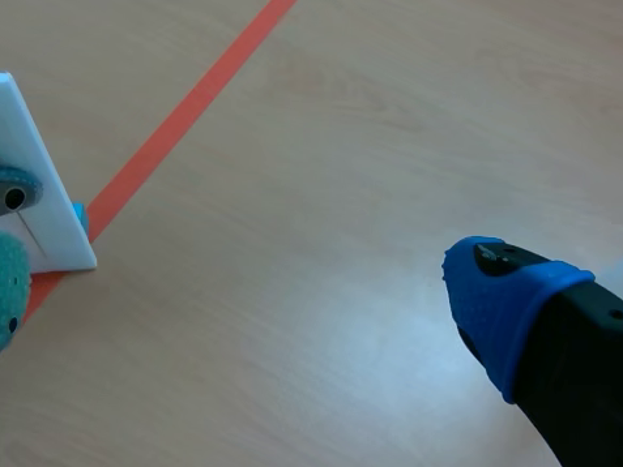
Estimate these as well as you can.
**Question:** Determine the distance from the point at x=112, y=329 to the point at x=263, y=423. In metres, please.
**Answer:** 0.104 m

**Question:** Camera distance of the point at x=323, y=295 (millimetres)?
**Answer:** 323 mm

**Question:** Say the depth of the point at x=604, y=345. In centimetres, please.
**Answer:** 7.8 cm

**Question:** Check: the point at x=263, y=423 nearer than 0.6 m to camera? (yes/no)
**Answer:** yes

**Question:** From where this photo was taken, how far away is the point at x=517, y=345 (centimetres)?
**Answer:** 9.7 cm

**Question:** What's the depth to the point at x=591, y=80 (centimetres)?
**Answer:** 45.2 cm

